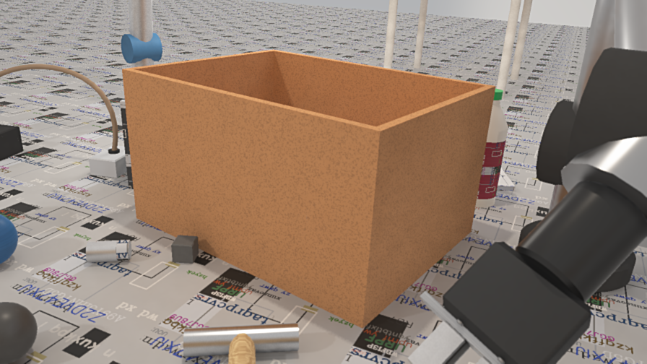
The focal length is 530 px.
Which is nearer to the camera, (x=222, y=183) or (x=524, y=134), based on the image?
(x=222, y=183)

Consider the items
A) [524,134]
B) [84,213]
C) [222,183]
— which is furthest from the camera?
[524,134]

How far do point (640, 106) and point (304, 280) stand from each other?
381mm

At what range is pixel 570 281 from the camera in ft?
1.07

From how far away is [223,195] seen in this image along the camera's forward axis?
64.4 centimetres

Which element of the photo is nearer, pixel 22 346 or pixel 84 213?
pixel 22 346

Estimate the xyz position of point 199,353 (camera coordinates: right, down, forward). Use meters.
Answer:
(-0.118, 0.164, 0.503)

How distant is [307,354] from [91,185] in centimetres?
54.9

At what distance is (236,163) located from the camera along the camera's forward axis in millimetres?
614

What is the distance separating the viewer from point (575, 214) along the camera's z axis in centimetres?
34.1

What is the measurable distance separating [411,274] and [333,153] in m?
0.21

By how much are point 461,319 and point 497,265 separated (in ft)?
0.14

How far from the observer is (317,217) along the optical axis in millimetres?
560

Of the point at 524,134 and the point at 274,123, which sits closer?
the point at 274,123

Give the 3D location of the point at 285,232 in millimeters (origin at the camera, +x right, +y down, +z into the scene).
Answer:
(-43, 58, 596)

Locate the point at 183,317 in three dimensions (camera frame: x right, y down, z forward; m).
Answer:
(-0.152, 0.146, 0.569)

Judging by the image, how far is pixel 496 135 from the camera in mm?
828

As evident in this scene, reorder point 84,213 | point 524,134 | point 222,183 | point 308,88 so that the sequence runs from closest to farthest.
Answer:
point 222,183 < point 84,213 < point 308,88 < point 524,134

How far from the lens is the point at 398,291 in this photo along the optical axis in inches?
24.44

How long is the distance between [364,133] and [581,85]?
30.3 centimetres

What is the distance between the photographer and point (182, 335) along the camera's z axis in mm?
541

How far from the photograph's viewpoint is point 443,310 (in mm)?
358

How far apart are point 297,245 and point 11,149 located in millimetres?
700
